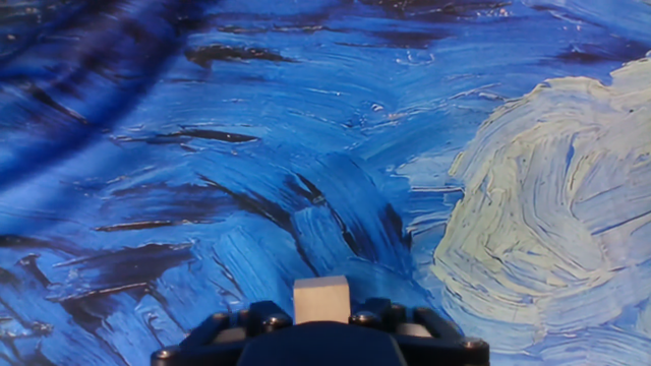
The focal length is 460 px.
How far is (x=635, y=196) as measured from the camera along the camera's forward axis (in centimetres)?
28.1

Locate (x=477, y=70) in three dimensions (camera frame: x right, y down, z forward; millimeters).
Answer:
(91, -66, 282)

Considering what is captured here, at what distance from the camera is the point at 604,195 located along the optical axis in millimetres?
281

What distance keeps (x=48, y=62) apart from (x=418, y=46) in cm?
22.2

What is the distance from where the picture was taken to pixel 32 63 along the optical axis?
272 millimetres

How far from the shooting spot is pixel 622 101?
0.928ft

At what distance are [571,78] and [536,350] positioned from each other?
16.6 centimetres

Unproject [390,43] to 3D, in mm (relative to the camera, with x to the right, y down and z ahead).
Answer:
(38, -83, 281)

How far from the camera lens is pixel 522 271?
0.911ft

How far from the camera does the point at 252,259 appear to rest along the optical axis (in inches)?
10.78

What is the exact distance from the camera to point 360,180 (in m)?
0.278

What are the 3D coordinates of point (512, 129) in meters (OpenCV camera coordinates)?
(0.112, -0.030, 0.281)

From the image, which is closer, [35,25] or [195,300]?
[35,25]

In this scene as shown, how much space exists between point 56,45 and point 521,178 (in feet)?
0.948

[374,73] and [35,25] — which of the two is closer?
[35,25]

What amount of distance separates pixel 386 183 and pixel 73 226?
0.187 metres

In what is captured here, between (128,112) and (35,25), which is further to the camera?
(128,112)

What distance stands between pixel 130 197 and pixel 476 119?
213mm

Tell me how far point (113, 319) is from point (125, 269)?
3.0 cm

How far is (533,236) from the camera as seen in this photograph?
279 mm

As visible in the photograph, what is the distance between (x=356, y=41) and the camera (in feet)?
0.921
